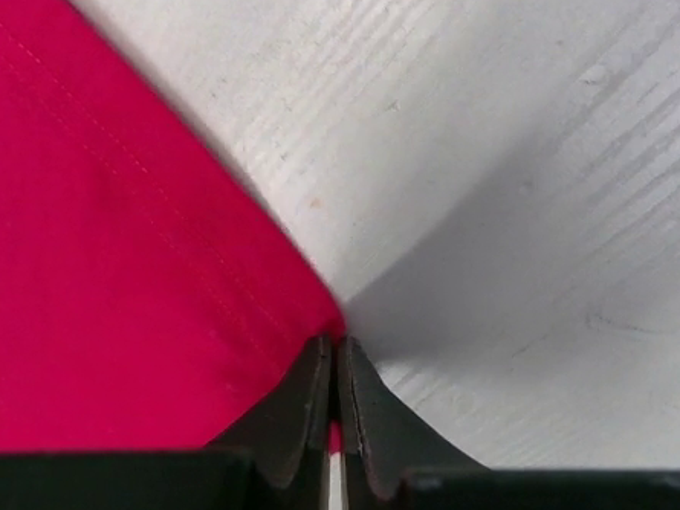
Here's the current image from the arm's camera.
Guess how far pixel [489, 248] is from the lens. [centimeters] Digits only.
13.1
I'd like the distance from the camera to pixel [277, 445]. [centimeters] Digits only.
8.1
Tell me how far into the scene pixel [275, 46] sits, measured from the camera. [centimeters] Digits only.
12.6
